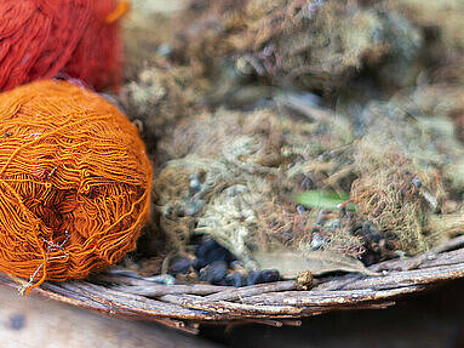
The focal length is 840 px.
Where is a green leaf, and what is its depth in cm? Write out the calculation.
Location: (321, 199)
Endpoints: (293, 197), (353, 205)
Span in pixels = sqrt((353 - 293)^2 + (205 - 197)^2) = 61 px
Physical span: about 2.2 cm
Distance = focal length * physical span / span in pixels = 840 * 2.2 / 61 = 30.3 cm
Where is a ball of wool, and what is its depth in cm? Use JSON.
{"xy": [17, 24], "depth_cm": 31.3}
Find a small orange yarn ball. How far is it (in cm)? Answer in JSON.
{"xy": [52, 182], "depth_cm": 28.2}
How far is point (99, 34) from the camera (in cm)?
33.3
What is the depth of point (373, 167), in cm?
31.5
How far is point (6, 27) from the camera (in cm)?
31.2
